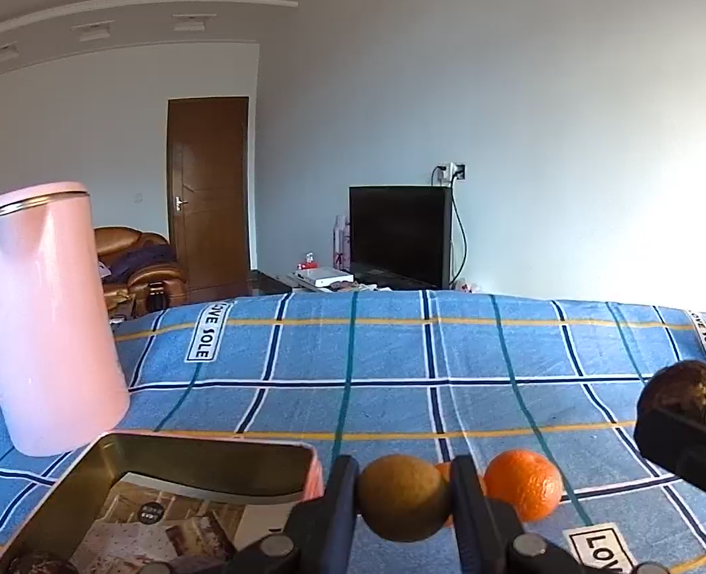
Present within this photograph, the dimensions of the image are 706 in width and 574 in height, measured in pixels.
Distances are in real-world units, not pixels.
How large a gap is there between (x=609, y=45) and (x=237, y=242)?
4.01 meters

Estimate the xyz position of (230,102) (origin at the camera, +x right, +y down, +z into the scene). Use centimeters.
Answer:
(-136.8, -205.5, 405.6)

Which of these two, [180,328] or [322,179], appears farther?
[322,179]

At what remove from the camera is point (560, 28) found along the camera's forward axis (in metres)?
1.18

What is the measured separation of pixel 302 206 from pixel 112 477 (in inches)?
125.28

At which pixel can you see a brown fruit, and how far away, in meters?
(403,497), 0.095 meters

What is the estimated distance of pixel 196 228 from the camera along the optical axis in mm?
4152

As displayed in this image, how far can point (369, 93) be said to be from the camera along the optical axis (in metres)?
2.30

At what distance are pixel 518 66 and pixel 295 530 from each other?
5.703 ft

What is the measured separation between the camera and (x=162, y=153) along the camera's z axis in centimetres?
378.0

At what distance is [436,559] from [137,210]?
170.24 inches

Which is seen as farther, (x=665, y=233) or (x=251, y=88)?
(x=251, y=88)

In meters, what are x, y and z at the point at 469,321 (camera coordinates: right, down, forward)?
(0.122, 0.035, 0.419)

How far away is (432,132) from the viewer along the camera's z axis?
6.151 ft

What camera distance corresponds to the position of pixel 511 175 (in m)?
1.51

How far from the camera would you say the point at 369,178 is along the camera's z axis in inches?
93.87

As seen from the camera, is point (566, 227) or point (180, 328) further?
point (566, 227)

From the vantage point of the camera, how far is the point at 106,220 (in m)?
3.56
